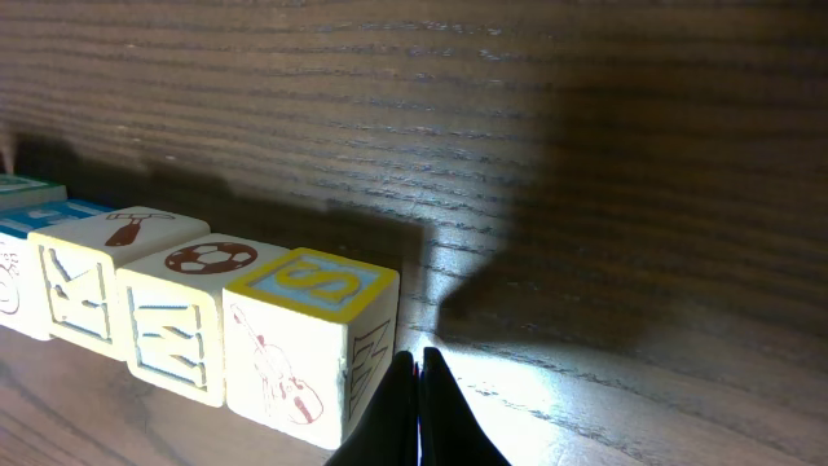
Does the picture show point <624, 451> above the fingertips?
no

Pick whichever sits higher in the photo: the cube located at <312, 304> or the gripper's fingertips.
the cube located at <312, 304>

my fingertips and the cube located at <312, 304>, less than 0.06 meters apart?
yes

